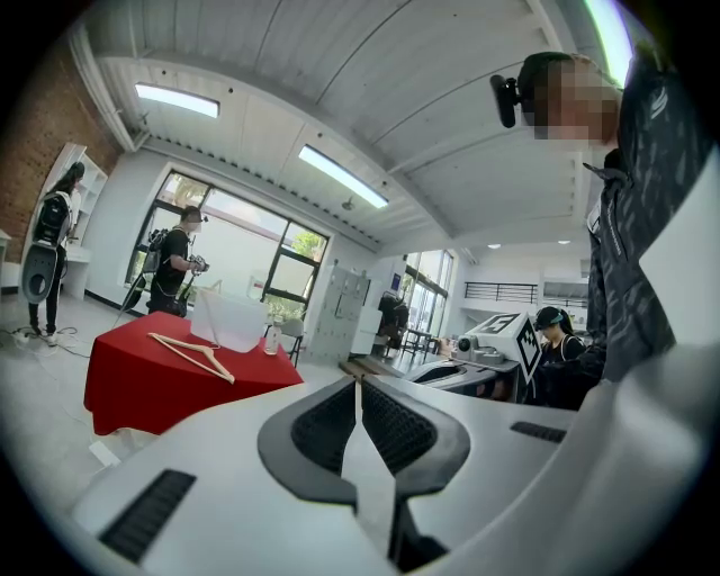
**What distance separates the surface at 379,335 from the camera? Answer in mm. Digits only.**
3776

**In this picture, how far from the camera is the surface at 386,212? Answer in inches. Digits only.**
109

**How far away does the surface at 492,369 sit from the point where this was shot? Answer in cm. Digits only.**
15

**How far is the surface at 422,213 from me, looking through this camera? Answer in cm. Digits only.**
219

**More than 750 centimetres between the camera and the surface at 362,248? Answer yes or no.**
no

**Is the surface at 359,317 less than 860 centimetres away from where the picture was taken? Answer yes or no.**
yes

